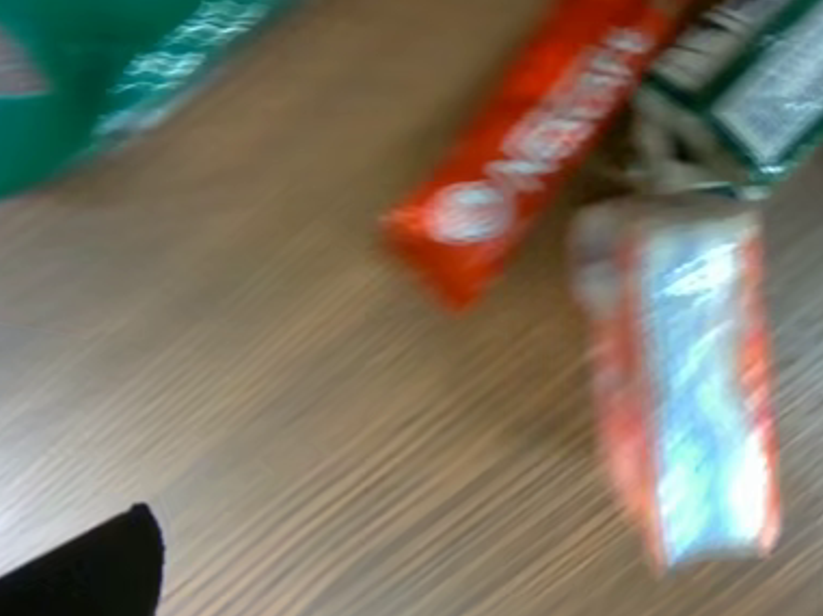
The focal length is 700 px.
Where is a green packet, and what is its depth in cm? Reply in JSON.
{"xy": [770, 74], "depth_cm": 15.0}
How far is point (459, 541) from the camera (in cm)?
19.2
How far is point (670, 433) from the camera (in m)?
0.151
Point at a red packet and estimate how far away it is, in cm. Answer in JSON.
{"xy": [456, 228], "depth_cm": 16.4}
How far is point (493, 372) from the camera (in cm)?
18.7
